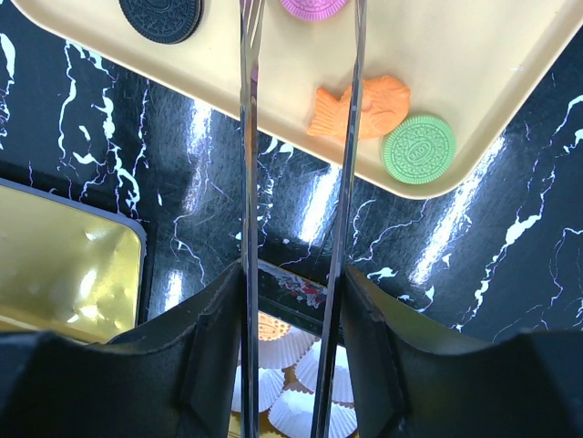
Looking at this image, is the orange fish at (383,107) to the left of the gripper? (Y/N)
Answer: N.
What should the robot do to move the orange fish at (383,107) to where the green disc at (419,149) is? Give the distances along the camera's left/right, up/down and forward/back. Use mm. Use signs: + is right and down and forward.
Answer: (27, 21, 17)
